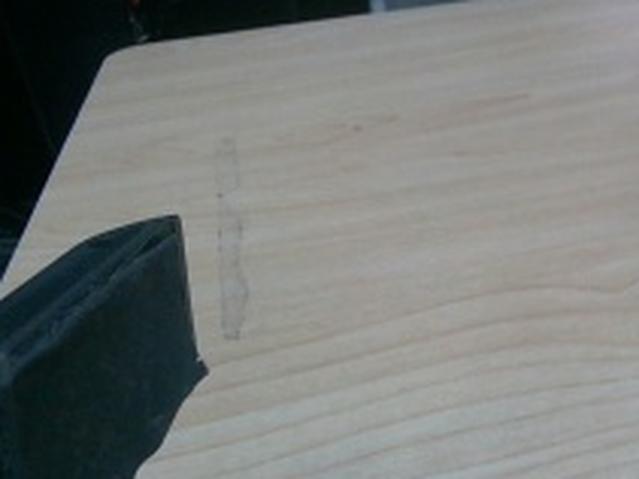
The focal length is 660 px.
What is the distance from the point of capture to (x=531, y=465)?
0.502 feet

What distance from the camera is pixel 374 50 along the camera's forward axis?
0.425m

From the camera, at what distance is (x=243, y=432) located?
181 millimetres

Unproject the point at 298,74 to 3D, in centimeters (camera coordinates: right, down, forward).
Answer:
(-1.1, -10.0, 40.7)

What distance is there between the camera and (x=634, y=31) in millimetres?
395

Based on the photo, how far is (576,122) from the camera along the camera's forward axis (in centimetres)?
30.0

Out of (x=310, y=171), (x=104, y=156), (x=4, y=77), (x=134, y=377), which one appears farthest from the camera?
(x=4, y=77)

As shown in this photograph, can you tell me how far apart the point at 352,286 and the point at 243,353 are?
0.042 meters

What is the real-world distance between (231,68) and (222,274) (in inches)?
8.91

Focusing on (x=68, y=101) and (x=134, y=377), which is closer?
(x=134, y=377)

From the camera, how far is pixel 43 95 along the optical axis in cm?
136.5

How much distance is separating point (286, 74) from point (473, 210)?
19.9 cm

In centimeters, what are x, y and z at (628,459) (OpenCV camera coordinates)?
(7.4, 5.3, 14.8)

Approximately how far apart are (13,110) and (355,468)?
1.294 m

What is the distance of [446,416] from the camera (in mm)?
170

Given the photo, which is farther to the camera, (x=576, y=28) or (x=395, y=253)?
(x=576, y=28)

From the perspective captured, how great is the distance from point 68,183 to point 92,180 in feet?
0.036

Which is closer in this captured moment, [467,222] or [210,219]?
[467,222]

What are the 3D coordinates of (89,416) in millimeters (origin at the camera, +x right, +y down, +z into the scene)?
(-23, 18, 73)

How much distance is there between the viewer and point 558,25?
42.4cm

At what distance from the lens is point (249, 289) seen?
23.3cm

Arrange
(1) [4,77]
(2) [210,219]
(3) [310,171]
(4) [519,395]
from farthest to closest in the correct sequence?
(1) [4,77] > (3) [310,171] > (2) [210,219] > (4) [519,395]

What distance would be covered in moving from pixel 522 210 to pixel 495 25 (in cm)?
24.3
